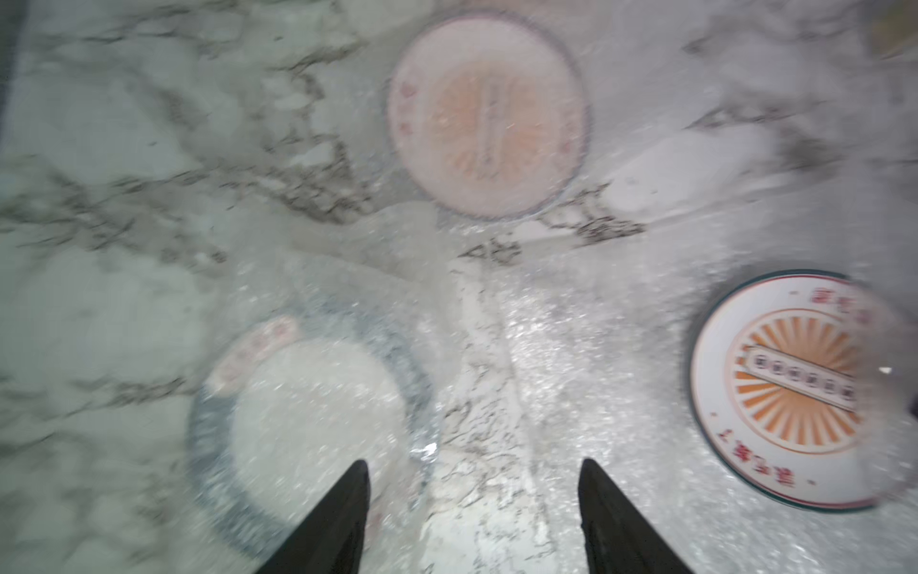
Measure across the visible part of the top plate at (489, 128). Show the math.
Actual span ~ 17.6 cm
Edges: (393, 141), (583, 92)
Apparent span = sqrt((583 - 393)**2 + (141 - 92)**2) = 196 px
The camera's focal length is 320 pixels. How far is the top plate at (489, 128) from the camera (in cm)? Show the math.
Distance from the camera = focal length * actual span / apparent span = 320 * 17.6 / 196 = 28.7 cm
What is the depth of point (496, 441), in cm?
26.3
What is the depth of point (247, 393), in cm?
25.0
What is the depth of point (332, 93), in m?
0.27
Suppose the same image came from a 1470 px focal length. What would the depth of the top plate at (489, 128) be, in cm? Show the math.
Distance from the camera = focal length * actual span / apparent span = 1470 * 17.6 / 196 = 132.0 cm
